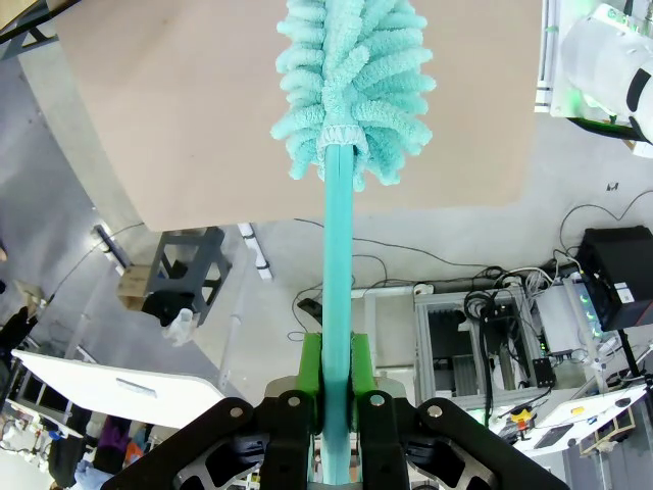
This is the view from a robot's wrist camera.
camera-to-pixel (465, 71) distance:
38 centimetres
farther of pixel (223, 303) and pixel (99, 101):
pixel (223, 303)
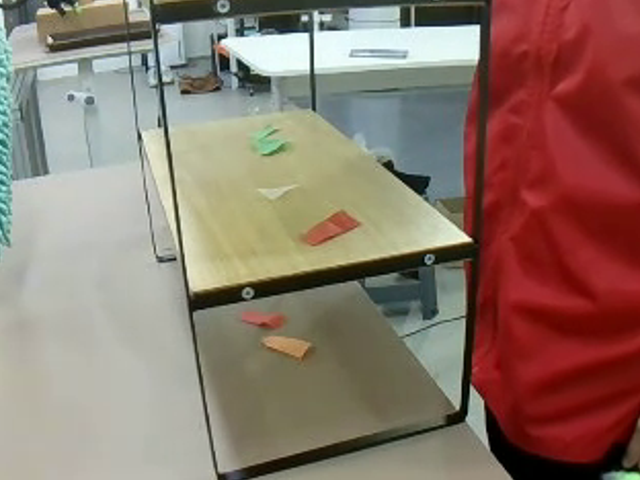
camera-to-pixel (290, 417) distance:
60 centimetres
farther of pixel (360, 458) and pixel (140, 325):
pixel (140, 325)
